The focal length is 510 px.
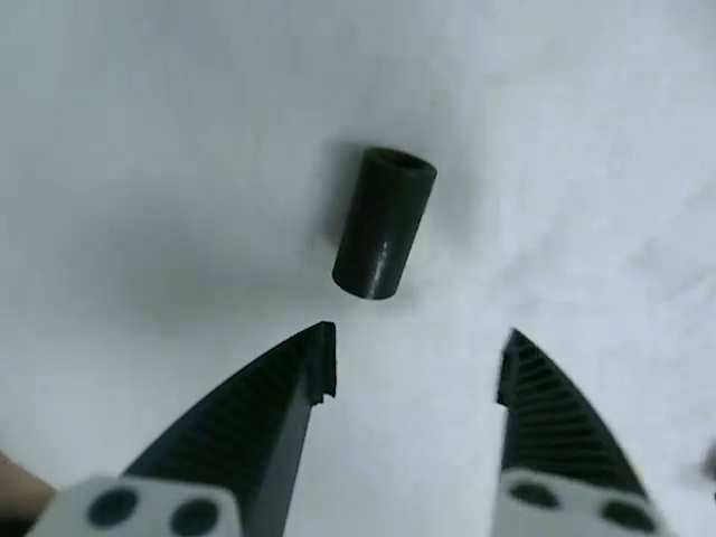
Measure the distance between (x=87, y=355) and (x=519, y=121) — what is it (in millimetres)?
163

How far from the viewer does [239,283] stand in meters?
0.164

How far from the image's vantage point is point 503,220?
14.8cm

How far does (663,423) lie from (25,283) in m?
0.222

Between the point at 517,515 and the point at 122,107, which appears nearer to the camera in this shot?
the point at 517,515

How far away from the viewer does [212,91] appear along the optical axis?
13.5 cm

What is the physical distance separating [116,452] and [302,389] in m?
0.130

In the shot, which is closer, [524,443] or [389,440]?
[524,443]

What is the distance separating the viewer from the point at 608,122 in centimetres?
13.3

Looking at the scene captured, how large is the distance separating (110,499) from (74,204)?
10.6 cm

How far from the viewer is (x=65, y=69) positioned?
0.133 metres

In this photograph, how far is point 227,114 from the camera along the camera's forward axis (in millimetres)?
138

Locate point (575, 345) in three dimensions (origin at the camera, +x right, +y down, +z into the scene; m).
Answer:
(0.072, 0.028, 0.167)

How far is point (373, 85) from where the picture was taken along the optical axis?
13.1 centimetres

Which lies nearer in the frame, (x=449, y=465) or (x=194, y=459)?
(x=194, y=459)

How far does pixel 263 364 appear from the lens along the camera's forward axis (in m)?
0.116

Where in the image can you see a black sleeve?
(384, 223)

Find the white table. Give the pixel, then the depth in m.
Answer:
[135,134], 0.142 m

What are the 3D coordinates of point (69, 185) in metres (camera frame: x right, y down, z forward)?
(-0.084, -0.022, 0.150)
